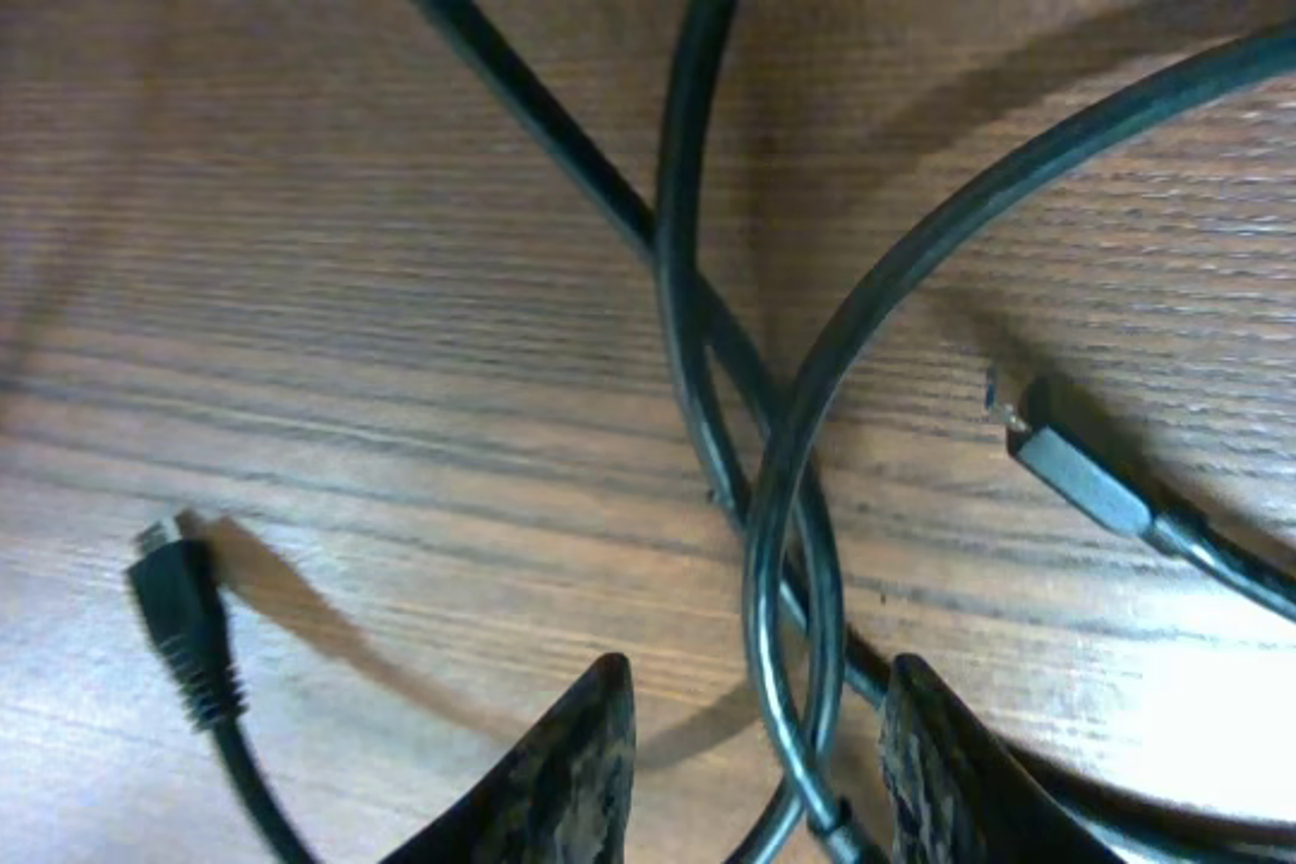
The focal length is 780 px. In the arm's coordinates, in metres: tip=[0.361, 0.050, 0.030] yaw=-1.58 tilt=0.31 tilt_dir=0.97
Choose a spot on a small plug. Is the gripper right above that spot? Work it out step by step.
Small plug: at (174, 586)
Spot straight below the gripper: (806, 588)
Offset right in the image ≈ -0.139 m
Offset up in the image ≈ -0.018 m
Image right, in the arm's axes = (cos(yaw), sin(yaw)) = (cos(-1.58), sin(-1.58)) = (-0.009, -1.000)
Image up, in the arm's axes = (-sin(yaw), cos(yaw)) = (1.000, -0.009)
Move = offset right × image right + offset up × image up = -0.139 × (-0.009, -1.000) + (-0.018) × (1.000, -0.009) = (-0.017, 0.139) m
Target = tip + move = (0.361, 0.050) + (-0.017, 0.139) = (0.344, 0.189) m
Distance to move = √((-0.017)² + 0.139²) = 0.140 m
Lined up (within 0.02 m)? 0.140 ≥ 0.02, so no
